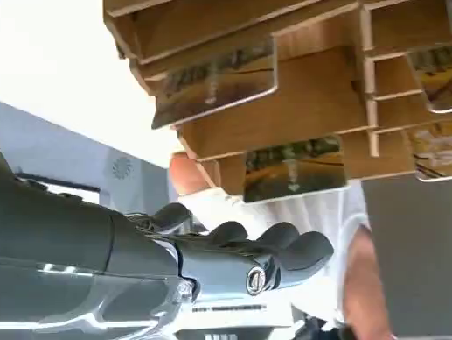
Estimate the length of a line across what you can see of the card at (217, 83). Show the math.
True size ≈ 5.4 cm
Endpoints: (156, 105), (276, 63)
Size in pixels = √((276 − 156)² + (105 − 63)²) = 127 px
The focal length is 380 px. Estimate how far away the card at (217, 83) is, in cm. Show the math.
Distance from the camera = focal length × true size ÷ size in pixels = 380 × 5.4 ÷ 127 = 16.2 cm
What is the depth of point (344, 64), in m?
0.212
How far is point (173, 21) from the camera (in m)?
0.170
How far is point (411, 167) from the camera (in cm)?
21.0
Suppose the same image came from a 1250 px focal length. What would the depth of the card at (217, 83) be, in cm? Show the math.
Distance from the camera = focal length × true size ÷ size in pixels = 1250 × 5.4 ÷ 127 = 53.1 cm
